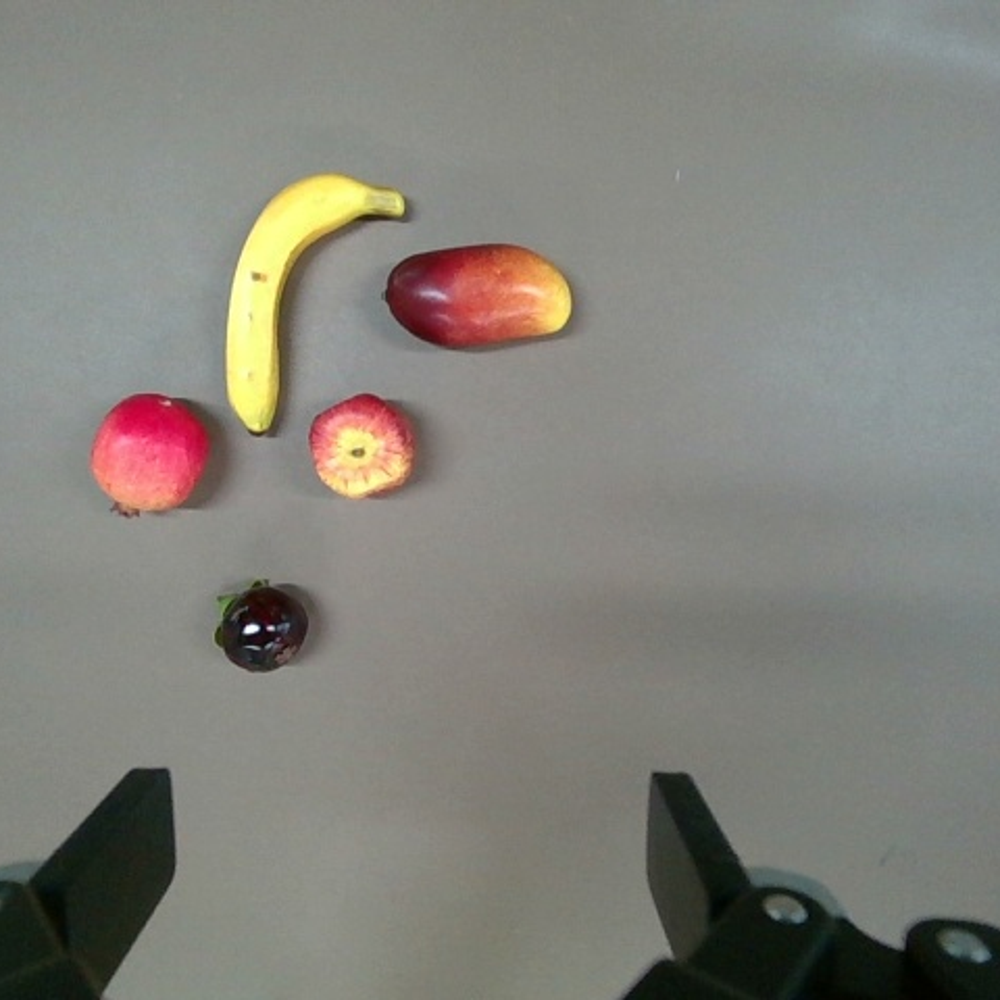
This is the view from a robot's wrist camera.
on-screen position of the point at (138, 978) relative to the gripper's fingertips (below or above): below
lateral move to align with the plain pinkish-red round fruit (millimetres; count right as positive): -193
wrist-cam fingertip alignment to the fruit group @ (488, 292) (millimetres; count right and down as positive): [+27, -170]
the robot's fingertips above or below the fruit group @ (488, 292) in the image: below
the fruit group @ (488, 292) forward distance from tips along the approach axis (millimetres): 372
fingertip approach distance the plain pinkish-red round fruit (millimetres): 370
